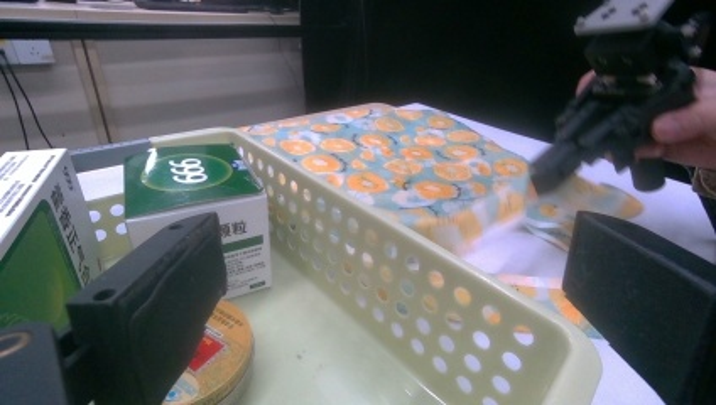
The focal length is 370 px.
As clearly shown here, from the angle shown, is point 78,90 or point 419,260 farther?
point 78,90

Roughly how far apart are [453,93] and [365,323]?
1.013 metres

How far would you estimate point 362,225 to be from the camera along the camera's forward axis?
0.211 m

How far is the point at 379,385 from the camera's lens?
0.667 feet

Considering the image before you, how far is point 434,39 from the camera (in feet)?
3.790

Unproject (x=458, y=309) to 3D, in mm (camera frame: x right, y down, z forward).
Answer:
(48, 51, 175)

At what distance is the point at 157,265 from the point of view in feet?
0.235

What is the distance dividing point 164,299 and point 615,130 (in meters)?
0.300

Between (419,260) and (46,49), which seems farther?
(46,49)

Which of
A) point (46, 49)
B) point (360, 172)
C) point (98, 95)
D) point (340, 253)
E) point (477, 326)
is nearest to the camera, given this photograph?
point (477, 326)

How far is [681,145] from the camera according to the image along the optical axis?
0.298 m

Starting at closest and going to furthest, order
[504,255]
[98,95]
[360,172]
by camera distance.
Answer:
1. [504,255]
2. [360,172]
3. [98,95]

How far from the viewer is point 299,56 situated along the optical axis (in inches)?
70.16

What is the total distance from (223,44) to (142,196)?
59.47 inches

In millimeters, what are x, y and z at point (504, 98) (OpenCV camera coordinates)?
(375, -269, 941)

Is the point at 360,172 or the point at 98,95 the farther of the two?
the point at 98,95

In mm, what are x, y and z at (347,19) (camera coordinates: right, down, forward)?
(-48, -776, 1543)

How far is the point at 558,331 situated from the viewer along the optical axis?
0.142 m

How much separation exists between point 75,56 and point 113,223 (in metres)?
1.271

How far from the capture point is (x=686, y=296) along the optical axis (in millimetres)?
61

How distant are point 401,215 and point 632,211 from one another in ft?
0.894

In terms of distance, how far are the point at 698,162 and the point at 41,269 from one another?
1.498ft

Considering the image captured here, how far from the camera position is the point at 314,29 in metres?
1.477
